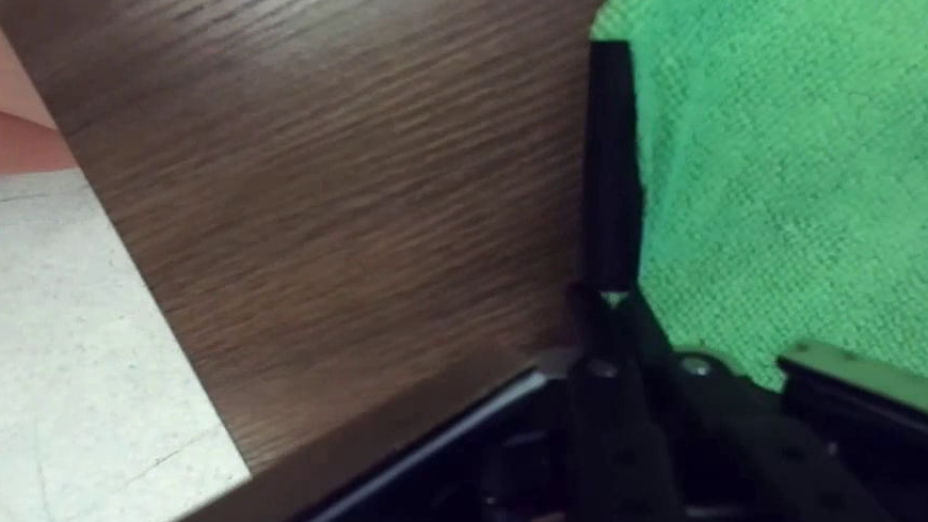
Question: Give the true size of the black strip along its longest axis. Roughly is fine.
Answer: Approx. 54 millimeters

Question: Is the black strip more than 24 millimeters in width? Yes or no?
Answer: No

